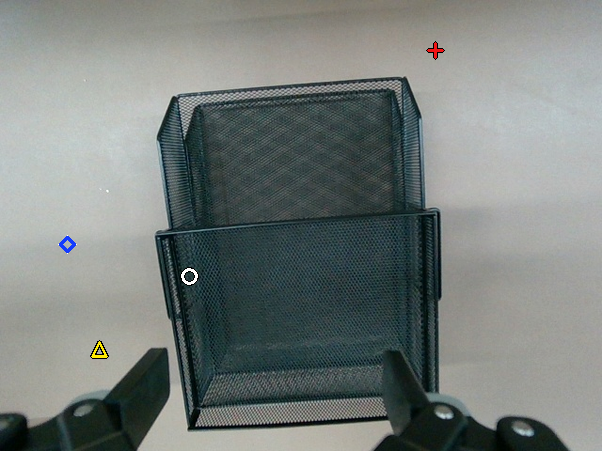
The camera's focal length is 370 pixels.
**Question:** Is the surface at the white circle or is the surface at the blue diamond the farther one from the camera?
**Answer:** The surface at the blue diamond.

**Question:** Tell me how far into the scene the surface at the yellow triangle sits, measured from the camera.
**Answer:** 51 centimetres.

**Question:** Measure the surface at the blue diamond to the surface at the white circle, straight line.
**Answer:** 23 centimetres.

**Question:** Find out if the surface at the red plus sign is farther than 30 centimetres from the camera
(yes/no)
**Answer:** Yes.

